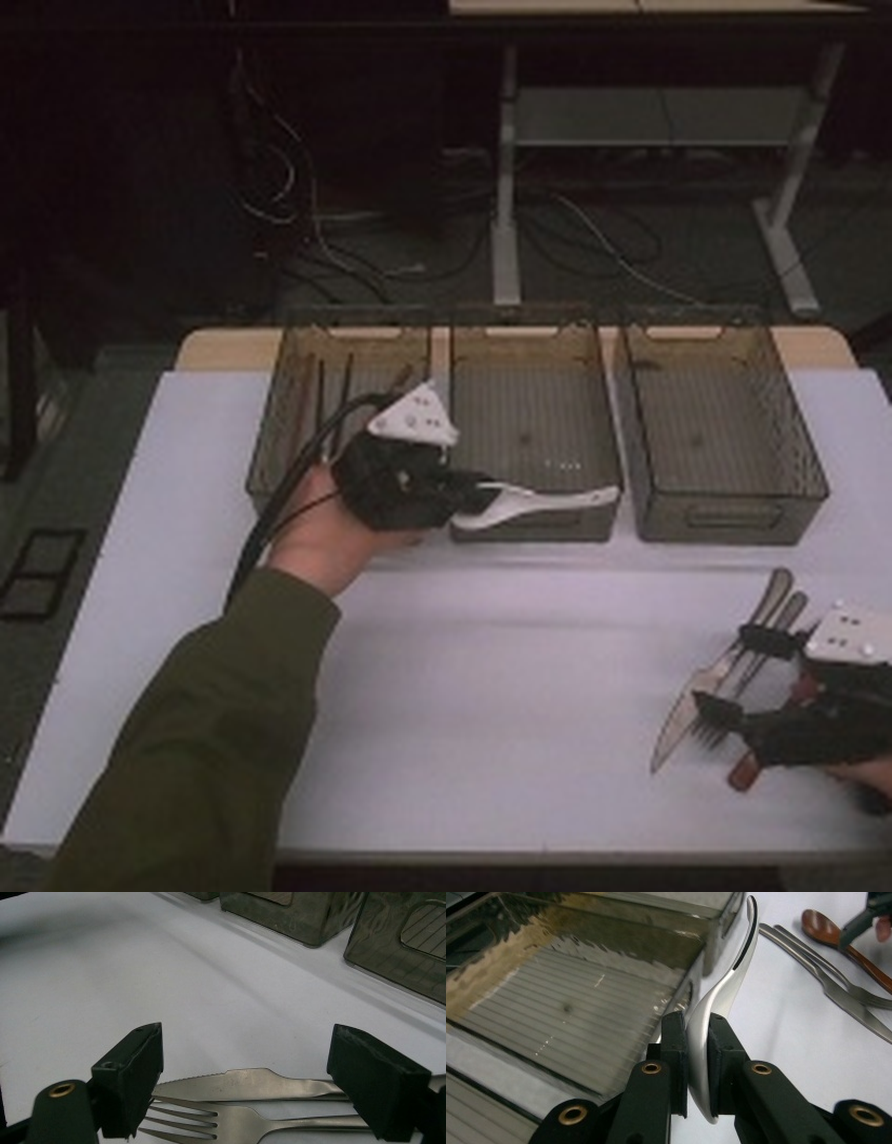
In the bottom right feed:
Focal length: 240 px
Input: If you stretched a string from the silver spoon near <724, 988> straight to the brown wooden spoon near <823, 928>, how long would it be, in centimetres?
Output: Looks like 28.4 cm.
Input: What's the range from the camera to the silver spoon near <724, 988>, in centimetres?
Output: It's 11.4 cm away.
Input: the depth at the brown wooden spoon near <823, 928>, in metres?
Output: 0.307 m from the camera.
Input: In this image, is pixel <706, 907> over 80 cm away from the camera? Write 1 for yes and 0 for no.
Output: 0
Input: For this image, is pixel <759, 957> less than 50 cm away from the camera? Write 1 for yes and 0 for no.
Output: 1
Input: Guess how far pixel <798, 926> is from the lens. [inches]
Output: 13.0 in from the camera.
